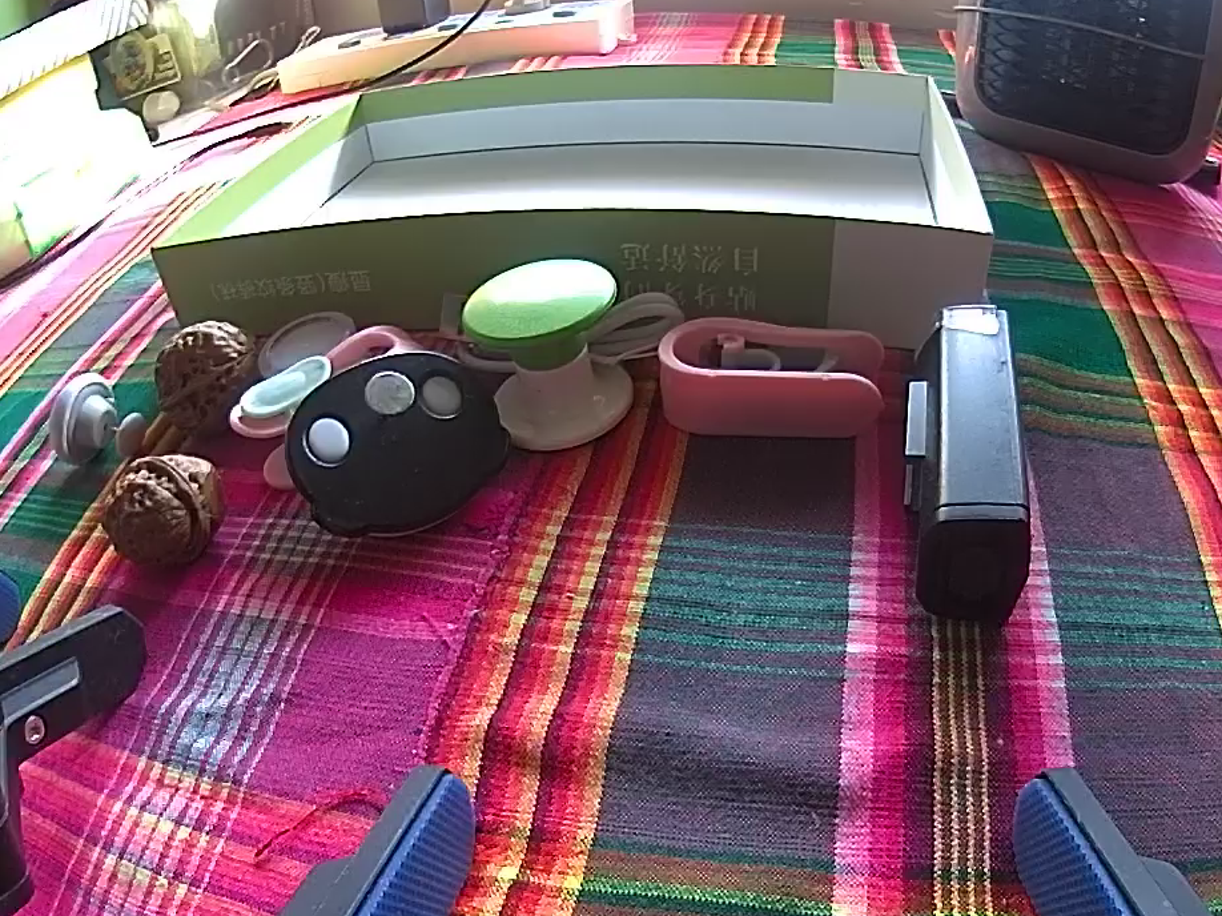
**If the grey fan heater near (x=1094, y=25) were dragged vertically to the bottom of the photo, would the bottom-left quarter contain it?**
no

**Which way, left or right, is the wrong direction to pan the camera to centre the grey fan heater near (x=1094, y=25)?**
left

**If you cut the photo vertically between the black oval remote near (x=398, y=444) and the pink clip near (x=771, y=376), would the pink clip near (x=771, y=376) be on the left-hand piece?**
no

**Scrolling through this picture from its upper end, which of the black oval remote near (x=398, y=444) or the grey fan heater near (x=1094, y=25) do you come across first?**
the grey fan heater

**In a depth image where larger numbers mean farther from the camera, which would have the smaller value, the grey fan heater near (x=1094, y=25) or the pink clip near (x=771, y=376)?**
the pink clip

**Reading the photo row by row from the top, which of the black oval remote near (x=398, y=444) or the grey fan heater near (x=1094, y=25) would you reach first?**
the grey fan heater

